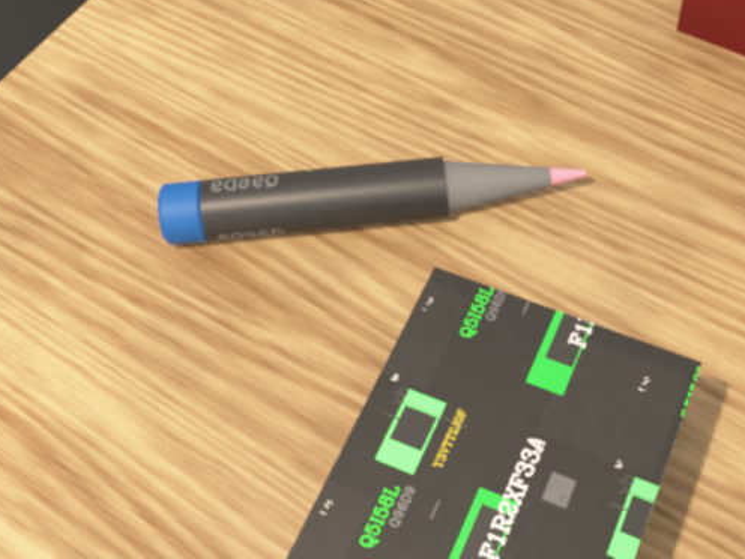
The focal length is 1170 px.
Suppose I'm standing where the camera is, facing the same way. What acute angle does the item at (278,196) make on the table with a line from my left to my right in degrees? 3
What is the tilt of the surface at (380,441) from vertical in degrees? 90
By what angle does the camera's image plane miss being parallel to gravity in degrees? 59
